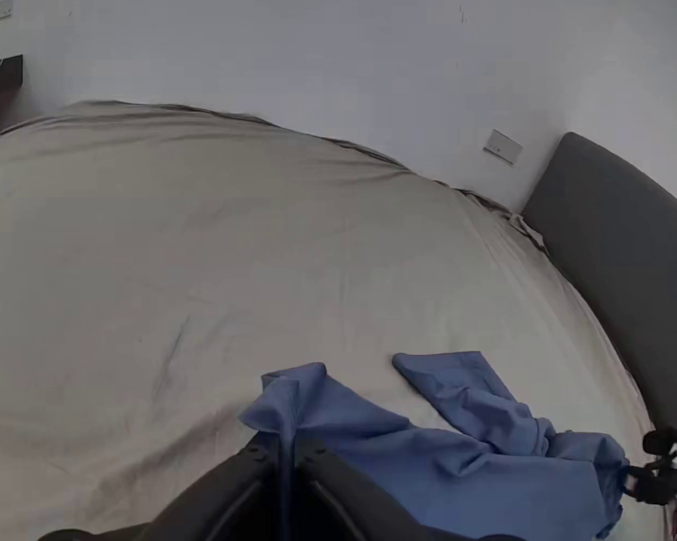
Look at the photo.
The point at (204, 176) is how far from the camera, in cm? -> Around 54.4cm.
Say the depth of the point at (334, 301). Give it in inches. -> Around 15.4in.
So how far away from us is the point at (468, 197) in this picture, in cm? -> Around 119.8cm.
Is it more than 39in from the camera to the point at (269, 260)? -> Nope.
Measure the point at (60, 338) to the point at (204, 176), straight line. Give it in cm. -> Around 42.1cm.
